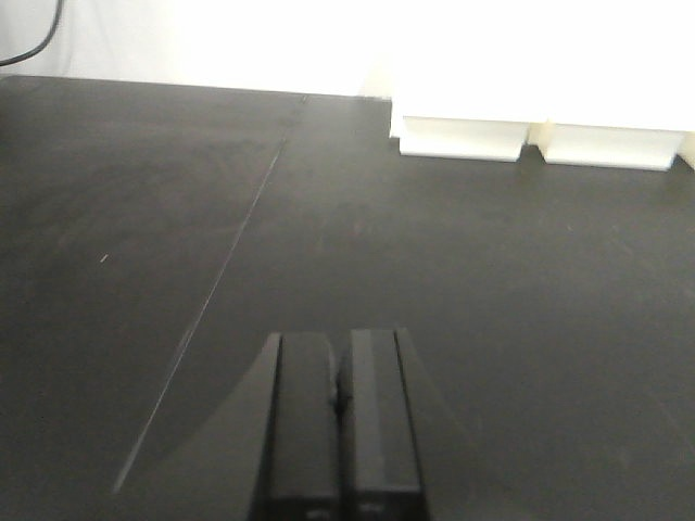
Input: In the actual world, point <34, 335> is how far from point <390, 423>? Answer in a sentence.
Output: They're about 0.320m apart.
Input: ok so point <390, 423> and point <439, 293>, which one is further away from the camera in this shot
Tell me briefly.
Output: Point <439, 293>, I'd say.
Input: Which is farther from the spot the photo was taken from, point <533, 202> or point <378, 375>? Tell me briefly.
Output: Point <533, 202>, I'd say.
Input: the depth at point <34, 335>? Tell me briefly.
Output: Somewhere near 0.335m.
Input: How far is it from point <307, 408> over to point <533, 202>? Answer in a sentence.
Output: They're about 0.463m apart.
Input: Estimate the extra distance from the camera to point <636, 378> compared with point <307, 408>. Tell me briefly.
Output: Close to 0.235m.
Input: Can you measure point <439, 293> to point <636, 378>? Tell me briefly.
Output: About 0.129m, straight-line.
